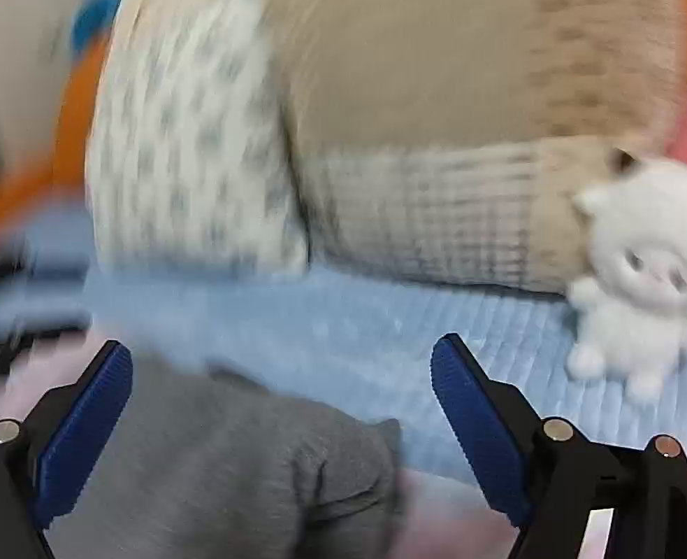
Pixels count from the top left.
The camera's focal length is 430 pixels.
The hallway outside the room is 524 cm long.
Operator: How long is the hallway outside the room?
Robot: The hallway is 524 cm long.
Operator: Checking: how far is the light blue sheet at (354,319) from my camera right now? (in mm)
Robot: 410 millimetres.
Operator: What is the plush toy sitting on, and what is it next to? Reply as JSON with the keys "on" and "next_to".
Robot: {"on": "light blue sheet", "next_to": "beige patchwork cushion"}
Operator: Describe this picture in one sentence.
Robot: A gripper with blue pads is held over a grey cloth on a light blue surface, with patterned cushions and a white plush toy behind it.
